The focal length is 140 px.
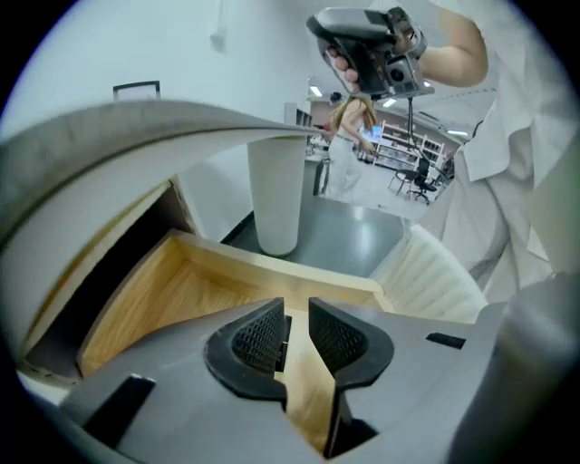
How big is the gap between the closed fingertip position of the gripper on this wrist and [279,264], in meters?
0.049

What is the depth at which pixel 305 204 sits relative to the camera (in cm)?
148.9

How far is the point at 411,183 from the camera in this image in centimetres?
245.8

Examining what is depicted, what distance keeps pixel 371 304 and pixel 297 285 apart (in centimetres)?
8.7

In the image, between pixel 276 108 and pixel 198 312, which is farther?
pixel 276 108

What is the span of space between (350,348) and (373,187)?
10.305 feet

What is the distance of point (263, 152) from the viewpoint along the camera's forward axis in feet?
1.707

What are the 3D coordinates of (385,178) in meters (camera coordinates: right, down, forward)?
(2.452, -1.421, 3.105)

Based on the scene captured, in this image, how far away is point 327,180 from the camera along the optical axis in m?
1.620

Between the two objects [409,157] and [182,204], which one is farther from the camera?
[409,157]

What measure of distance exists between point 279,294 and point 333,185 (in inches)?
66.71

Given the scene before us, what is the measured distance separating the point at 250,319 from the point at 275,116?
155.7cm

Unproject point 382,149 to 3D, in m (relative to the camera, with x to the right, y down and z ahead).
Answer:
(3.209, -2.991, 3.948)

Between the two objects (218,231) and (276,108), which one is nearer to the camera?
(218,231)

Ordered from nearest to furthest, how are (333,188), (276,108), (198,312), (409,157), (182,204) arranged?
1. (182,204)
2. (198,312)
3. (276,108)
4. (333,188)
5. (409,157)

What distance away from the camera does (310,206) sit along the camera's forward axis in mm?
1471

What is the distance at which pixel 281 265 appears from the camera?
0.147 metres

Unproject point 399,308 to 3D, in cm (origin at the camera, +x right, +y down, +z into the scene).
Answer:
(10.3, 7.4, 10.3)

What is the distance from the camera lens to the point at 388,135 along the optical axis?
12.091 ft

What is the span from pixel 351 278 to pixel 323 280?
32 millimetres

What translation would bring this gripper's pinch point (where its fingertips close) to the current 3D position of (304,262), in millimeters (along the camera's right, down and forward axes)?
(73, 155, 820)

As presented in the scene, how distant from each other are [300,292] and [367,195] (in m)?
2.522

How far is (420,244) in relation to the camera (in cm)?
8.3

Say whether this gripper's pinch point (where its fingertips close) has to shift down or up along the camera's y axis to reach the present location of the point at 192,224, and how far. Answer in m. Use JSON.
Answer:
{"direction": "up", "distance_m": 0.065}

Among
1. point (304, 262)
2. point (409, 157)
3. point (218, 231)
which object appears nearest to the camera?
point (218, 231)

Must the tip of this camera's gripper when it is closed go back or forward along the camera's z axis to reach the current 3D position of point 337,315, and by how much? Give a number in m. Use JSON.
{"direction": "back", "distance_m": 0.033}

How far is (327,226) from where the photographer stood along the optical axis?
124.0 cm
